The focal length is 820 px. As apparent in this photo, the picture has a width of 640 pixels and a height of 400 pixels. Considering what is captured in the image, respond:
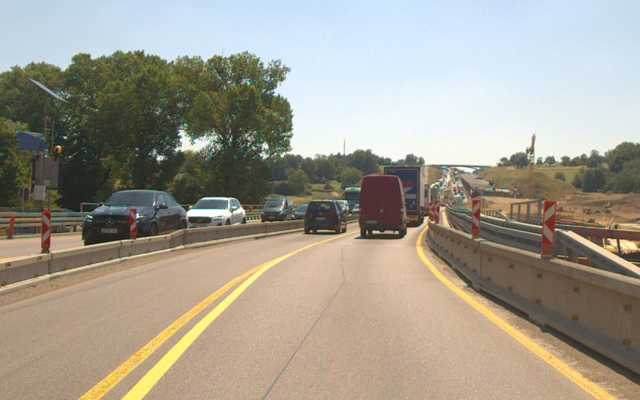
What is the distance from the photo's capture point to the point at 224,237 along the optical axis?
1121 inches

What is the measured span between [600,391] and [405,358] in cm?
191

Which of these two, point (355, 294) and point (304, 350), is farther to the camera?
point (355, 294)

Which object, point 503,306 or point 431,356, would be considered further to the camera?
point 503,306

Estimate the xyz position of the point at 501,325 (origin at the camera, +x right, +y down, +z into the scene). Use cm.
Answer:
(223, 146, 1012)

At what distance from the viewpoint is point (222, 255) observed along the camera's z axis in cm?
2211

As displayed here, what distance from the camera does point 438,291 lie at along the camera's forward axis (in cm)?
1381

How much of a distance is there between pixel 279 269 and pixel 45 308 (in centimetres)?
713

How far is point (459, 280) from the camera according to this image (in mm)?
15735

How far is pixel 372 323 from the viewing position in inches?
396

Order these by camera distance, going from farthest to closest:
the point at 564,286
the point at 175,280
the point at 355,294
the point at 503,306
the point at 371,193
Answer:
the point at 371,193
the point at 175,280
the point at 355,294
the point at 503,306
the point at 564,286

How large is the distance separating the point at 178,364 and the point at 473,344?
3167mm

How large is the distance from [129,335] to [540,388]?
14.8 ft

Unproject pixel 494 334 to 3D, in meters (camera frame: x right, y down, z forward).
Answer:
(2.00, 1.46, 9.42)

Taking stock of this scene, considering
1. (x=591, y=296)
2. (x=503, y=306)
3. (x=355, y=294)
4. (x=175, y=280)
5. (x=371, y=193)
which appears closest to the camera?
(x=591, y=296)

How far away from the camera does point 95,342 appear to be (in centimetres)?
855

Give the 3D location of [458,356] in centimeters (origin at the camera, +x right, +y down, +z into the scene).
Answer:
(135, 146, 810)

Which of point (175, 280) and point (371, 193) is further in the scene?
point (371, 193)

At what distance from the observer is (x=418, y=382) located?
690 cm

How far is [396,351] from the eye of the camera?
26.9 feet

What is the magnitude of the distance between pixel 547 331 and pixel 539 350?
4.21 ft

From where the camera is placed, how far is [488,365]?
7.76 m

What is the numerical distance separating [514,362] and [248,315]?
390cm
